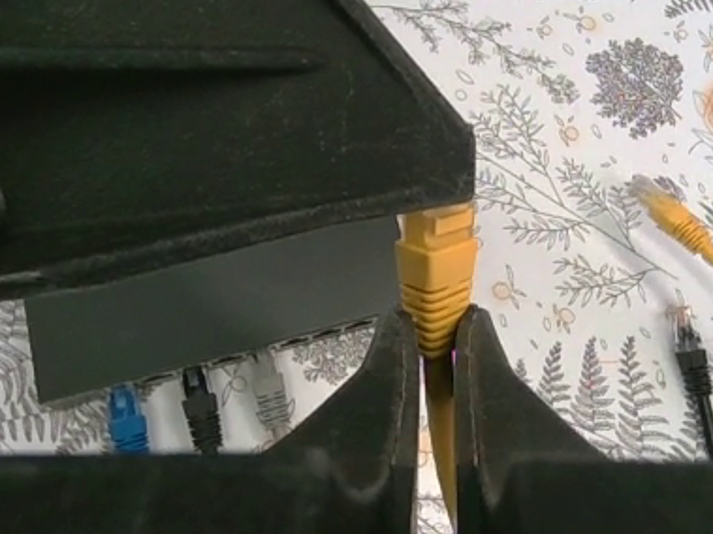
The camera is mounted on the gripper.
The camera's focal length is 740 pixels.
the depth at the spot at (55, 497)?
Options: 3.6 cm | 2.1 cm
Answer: 3.6 cm
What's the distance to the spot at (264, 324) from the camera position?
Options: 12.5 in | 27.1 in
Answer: 12.5 in
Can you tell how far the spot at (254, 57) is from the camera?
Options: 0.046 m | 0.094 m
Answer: 0.094 m
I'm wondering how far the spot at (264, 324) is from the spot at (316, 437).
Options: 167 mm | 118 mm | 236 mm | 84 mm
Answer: 236 mm
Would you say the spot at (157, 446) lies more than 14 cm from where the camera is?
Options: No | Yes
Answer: Yes
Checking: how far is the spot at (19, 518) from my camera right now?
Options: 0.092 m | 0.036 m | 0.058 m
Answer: 0.036 m
